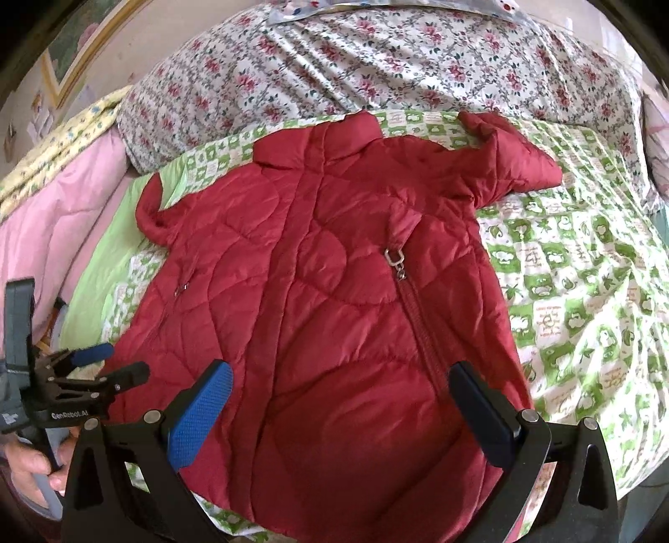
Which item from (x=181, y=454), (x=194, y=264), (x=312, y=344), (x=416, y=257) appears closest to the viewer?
(x=181, y=454)

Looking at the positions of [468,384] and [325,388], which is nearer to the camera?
[468,384]

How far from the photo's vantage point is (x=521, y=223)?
0.276 meters

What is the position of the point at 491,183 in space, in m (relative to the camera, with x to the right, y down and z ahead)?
(0.187, -0.127, 0.259)

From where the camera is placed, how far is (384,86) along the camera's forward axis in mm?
445

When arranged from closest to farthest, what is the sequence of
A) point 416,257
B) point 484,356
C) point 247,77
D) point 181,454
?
point 181,454 < point 484,356 < point 416,257 < point 247,77

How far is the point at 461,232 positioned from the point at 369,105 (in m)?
0.429

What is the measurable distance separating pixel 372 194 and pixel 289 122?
0.355 meters

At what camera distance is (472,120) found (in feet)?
1.165

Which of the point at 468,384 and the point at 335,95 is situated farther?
the point at 335,95

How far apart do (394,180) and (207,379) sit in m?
0.342

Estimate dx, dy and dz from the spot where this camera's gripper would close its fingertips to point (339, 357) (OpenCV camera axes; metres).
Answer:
(-0.001, 0.024, 0.083)

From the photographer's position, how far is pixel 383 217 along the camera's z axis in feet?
0.969

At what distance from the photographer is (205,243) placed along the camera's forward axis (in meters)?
0.353

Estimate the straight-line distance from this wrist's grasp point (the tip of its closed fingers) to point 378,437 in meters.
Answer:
0.070

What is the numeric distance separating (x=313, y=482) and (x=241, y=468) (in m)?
0.083

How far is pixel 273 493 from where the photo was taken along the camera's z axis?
0.155 metres

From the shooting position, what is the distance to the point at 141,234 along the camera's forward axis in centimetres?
52.6

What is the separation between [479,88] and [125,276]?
926 millimetres

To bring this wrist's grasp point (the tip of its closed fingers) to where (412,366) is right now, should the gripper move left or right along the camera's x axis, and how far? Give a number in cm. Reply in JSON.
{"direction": "right", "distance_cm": 5.5}

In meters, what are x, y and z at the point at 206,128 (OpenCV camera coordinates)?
(-0.364, -0.434, 0.540)

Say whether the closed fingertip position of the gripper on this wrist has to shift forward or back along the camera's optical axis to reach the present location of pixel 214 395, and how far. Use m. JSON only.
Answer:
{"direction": "back", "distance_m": 0.039}

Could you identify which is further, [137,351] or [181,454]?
[137,351]

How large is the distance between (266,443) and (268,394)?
0.048 m

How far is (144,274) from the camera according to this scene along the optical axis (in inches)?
16.72

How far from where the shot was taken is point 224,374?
4.06 inches

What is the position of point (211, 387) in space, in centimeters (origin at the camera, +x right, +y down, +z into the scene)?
(-5.1, 4.1, 8.9)
